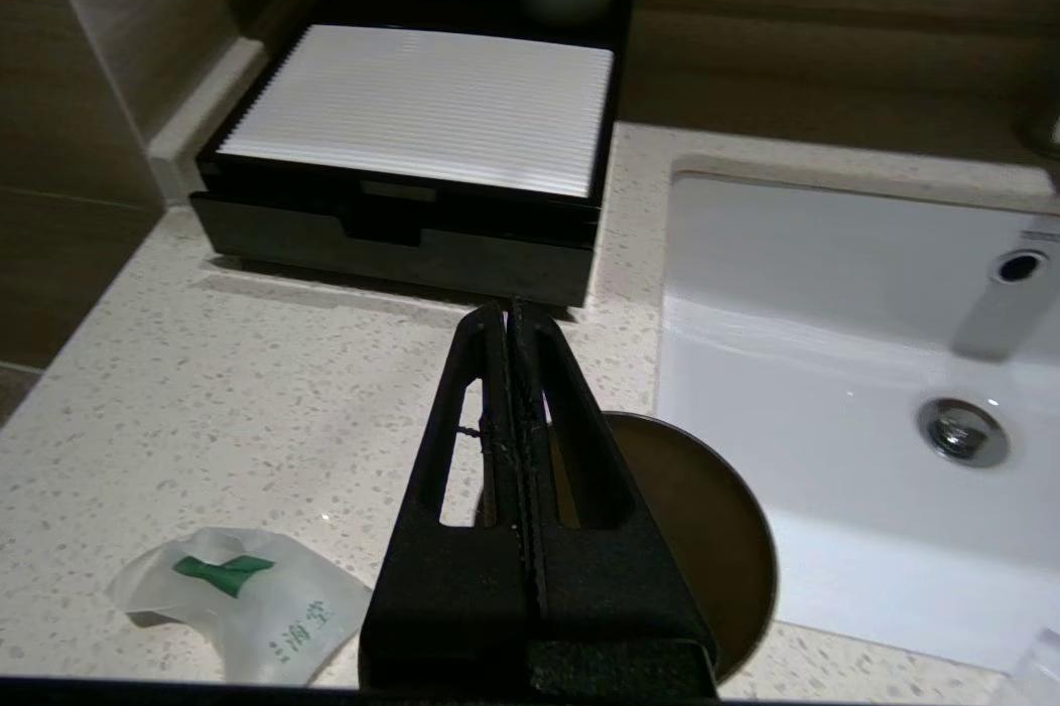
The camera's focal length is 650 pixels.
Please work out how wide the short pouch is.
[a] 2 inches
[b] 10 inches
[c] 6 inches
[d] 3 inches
[a] 2 inches
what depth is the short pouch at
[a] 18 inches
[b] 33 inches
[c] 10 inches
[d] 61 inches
[c] 10 inches
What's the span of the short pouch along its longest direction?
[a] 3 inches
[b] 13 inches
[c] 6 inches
[a] 3 inches
